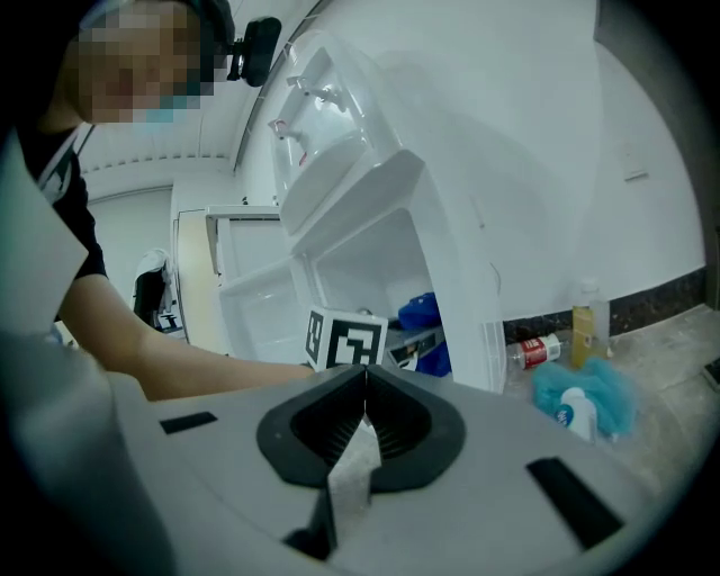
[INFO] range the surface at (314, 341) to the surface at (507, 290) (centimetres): 45
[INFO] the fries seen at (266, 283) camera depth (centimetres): Not in view
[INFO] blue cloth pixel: (419, 309)
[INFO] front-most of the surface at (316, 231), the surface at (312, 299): surface at (316, 231)
